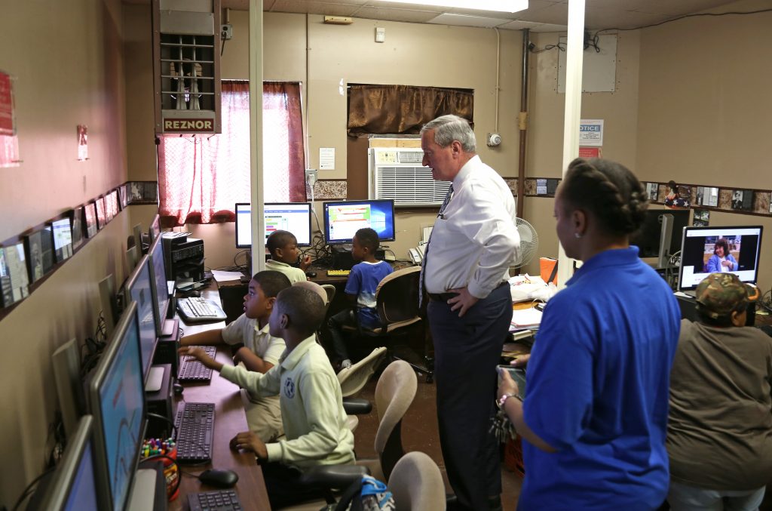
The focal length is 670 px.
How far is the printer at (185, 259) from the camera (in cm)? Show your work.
Edges: (183, 232), (183, 280)
Actual size ≈ 30.8 cm
Size in pixels = 280 − 232 = 48 px
Depth = focal length × actual size / size in pixels = 670 × 30.8 / 48 = 429.9 cm
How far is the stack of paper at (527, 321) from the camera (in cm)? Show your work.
Edges: (511, 320), (541, 317)
Actual size ≈ 15.1 cm
Size in pixels = √((541 − 511)² + (320 − 317)²) = 30 px
Depth = focal length × actual size / size in pixels = 670 × 15.1 / 30 = 337.2 cm
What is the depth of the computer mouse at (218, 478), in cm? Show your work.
Edges: (198, 477), (238, 479)
Actual size ≈ 10.7 cm
Size in pixels = √((238 − 198)² + (479 − 477)²) = 40 px
Depth = focal length × actual size / size in pixels = 670 × 10.7 / 40 = 179.2 cm
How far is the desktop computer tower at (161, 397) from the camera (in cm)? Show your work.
Edges: (159, 365), (161, 438)
Actual size ≈ 21.9 cm
Size in pixels = √((161 − 159)² + (438 − 365)²) = 73 px
Depth = focal length × actual size / size in pixels = 670 × 21.9 / 73 = 201.0 cm
